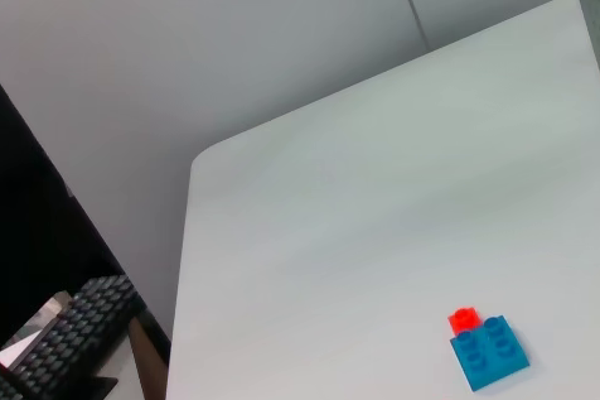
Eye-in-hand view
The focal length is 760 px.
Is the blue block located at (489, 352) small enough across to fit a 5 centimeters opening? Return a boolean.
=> true
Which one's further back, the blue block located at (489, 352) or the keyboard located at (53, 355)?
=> The keyboard sits farther back.
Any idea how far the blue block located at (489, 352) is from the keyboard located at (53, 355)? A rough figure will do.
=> I'd say 70 centimeters.
